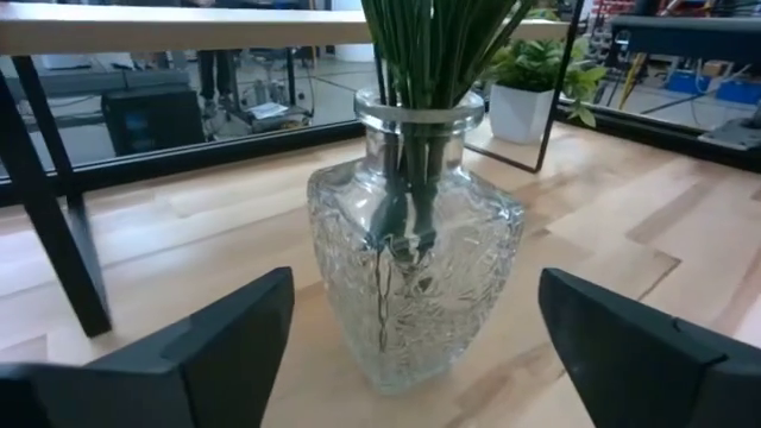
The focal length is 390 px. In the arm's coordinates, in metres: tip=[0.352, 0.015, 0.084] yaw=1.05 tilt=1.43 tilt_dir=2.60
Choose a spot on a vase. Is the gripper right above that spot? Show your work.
Vase: pixel (419, 226)
Spot straight below the gripper: below the image
Error right in the image ≈ 0.001 m
Error up in the image ≈ 0.021 m
Image right, in the arm's axes = (cos(yaw), sin(yaw)) = (cos(1.05), sin(1.05)) = (0.498, 0.867)
Image up, in the arm's axes = (-sin(yaw), cos(yaw)) = (-0.867, 0.498)
Move = error right · image right + error up · image up = 0.001 · (0.498, 0.867) + 0.021 · (-0.867, 0.498) = (-0.018, 0.011) m
Goal = tip + move = (0.352, 0.015) + (-0.018, 0.011) = (0.334, 0.026) m
Length of the move = √((-0.018)² + 0.011²) = 0.021 m
Lined up (within 0.02 m)? 0.021 ≥ 0.02, so no
